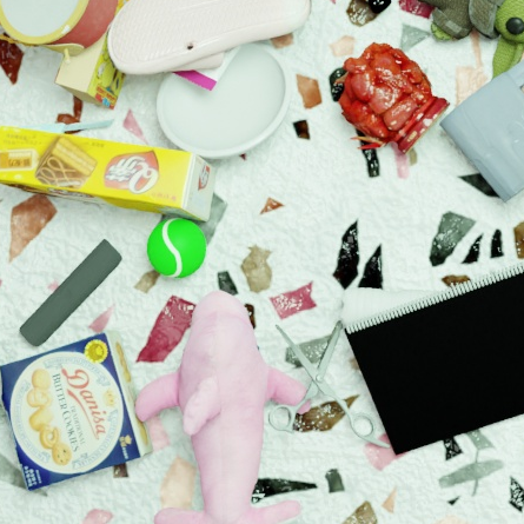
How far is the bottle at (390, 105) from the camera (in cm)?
111.8
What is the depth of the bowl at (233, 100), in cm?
117.2
